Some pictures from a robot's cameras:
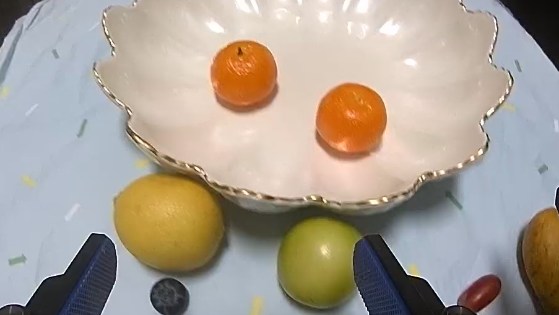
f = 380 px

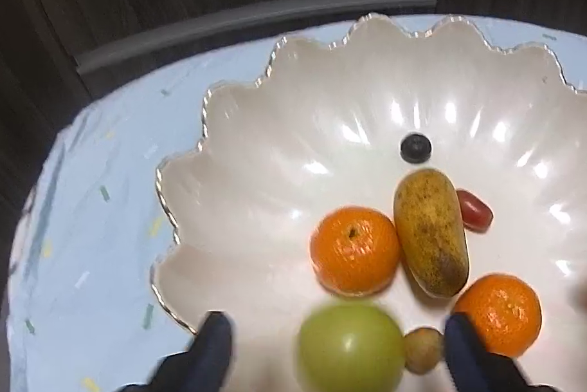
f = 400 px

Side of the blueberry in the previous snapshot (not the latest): left.
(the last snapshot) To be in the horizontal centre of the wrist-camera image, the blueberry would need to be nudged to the left.
